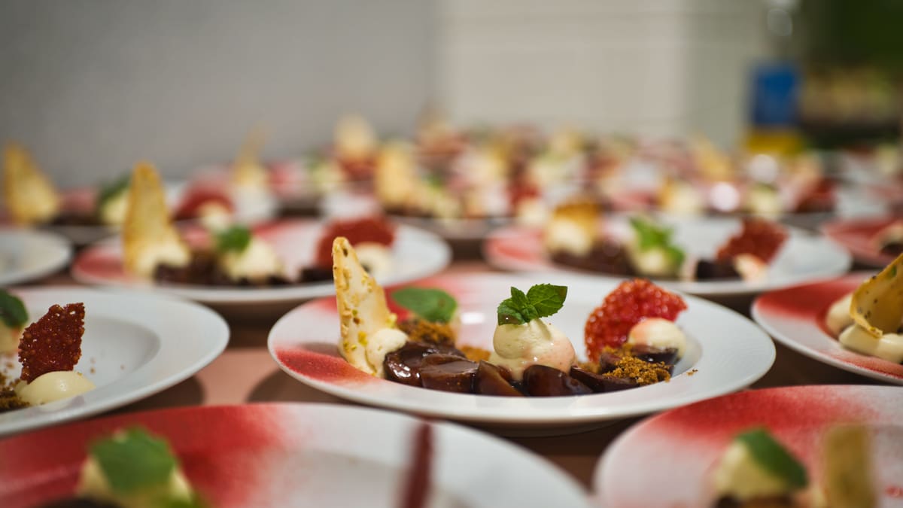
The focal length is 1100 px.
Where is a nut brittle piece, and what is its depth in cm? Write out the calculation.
Location: (357, 305)
Opposite edges: (343, 237), (370, 372)
Size in pixels = √((370 - 343)² + (372 - 237)²) = 138 px
Real size ≈ 7.8 cm
Depth = focal length × real size / size in pixels = 1100 × 7.8 / 138 = 62.2 cm
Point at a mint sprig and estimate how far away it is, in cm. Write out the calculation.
Location: (134, 461)
Opposite edges: (90, 454), (175, 466)
Size in pixels = √((175 - 90)² + (466 - 454)²) = 86 px
Real size ≈ 3.5 cm
Depth = focal length × real size / size in pixels = 1100 × 3.5 / 86 = 44.8 cm
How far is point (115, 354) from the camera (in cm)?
64.0
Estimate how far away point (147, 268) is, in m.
0.778
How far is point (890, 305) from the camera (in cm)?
62.8
